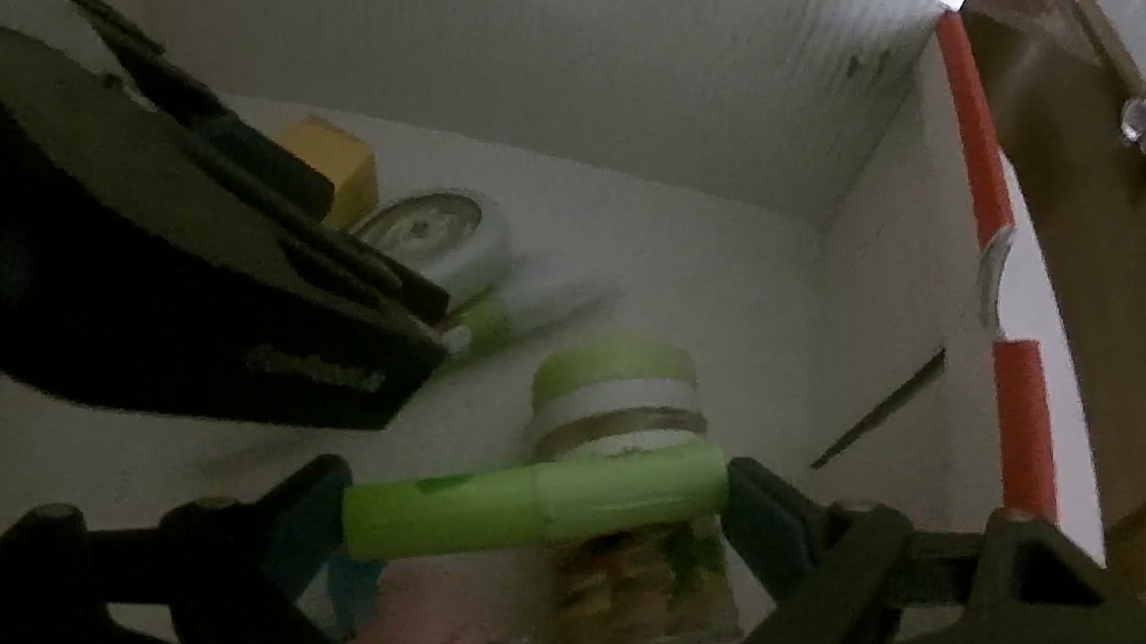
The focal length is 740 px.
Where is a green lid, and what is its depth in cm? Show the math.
Pixel: (568, 369)
Edge pixels: (534, 379), (689, 355)
Span in the image = √((689 - 534)² + (379 - 355)²) = 157 px
True span ≈ 3.9 cm
Distance from the camera = focal length × true span / span in the image = 740 × 3.9 / 157 = 18.4 cm
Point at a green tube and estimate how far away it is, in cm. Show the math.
Pixel: (574, 498)
Edge pixels: (344, 529), (726, 479)
Span in the image = √((726 - 344)² + (529 - 479)²) = 385 px
True span ≈ 7.7 cm
Distance from the camera = focal length × true span / span in the image = 740 × 7.7 / 385 = 14.8 cm
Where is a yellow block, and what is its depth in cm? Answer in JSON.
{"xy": [333, 150], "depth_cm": 21.6}
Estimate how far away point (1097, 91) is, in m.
1.663
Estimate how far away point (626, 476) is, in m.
0.143
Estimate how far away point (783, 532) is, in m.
0.116
